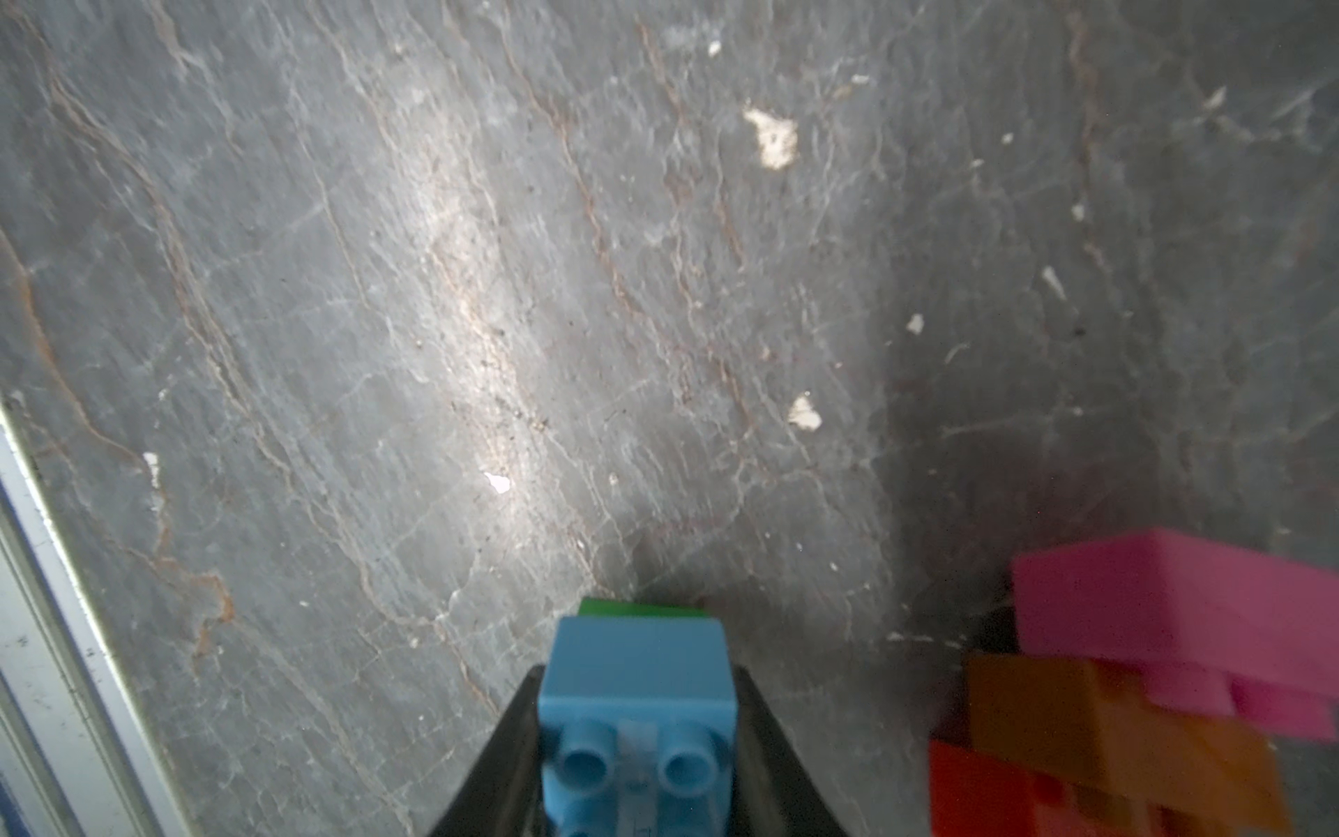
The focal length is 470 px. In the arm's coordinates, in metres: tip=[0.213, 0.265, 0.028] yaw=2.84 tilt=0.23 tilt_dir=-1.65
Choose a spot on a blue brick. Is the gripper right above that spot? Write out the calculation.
Blue brick: at (638, 674)
Spot straight below the gripper: (647, 687)
Offset right in the picture ≈ -0.001 m
Offset up in the picture ≈ 0.014 m
Picture right, in the arm's axes = (cos(yaw), sin(yaw)) = (cos(2.84), sin(2.84)) = (-0.955, 0.297)
Picture up, in the arm's axes = (-sin(yaw), cos(yaw)) = (-0.297, -0.955)
Move = offset right * picture right + offset up * picture up = -0.001 * (-0.955, 0.297) + 0.014 * (-0.297, -0.955) = (-0.003, -0.014) m
New position = tip + move = (0.213, 0.265) + (-0.003, -0.014) = (0.210, 0.251) m
Length of the move = sqrt((-0.003)^2 + (-0.014)^2) = 0.014 m
Lined up (within 0.02 m)? 0.014 < 0.02, so yes
